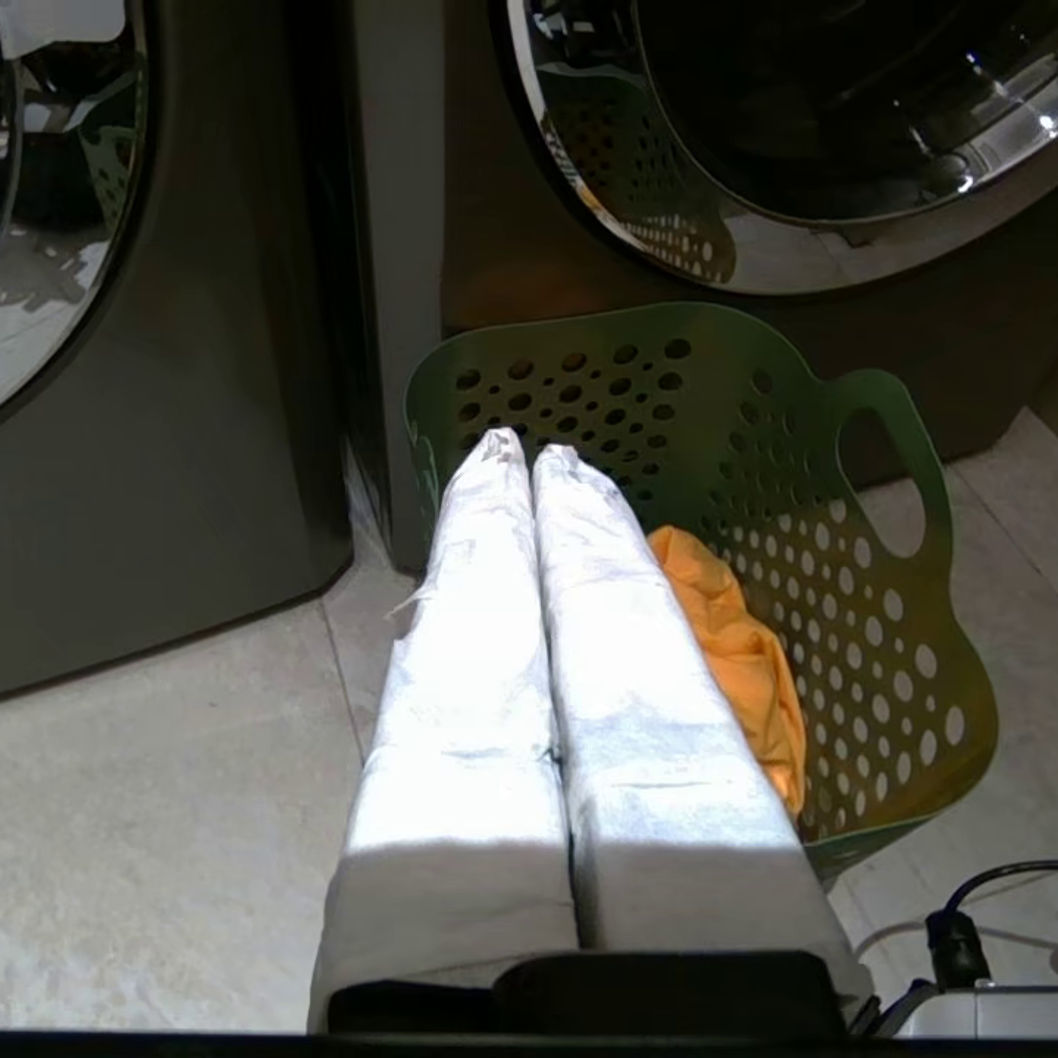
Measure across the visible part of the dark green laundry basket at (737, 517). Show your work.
Physical span ≈ 38.2 cm
Edges: (526, 325), (993, 749)
Span in the image = sqrt((993 - 526)^2 + (749 - 325)^2) = 631 px
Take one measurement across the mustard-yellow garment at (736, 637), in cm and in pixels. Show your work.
Physical span ≈ 19.8 cm
Edges: (683, 531), (806, 777)
Span in the image = sqrt((806 - 683)^2 + (777 - 531)^2) = 275 px
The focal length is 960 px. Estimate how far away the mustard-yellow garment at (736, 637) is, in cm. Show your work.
Distance = focal length * physical span / span in the image = 960 * 19.8 / 275 = 69.1 cm
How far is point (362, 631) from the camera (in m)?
0.863
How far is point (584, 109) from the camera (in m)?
0.538
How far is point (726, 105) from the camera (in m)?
0.566
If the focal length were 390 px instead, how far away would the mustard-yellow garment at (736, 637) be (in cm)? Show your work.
Distance = focal length * physical span / span in the image = 390 * 19.8 / 275 = 28.1 cm
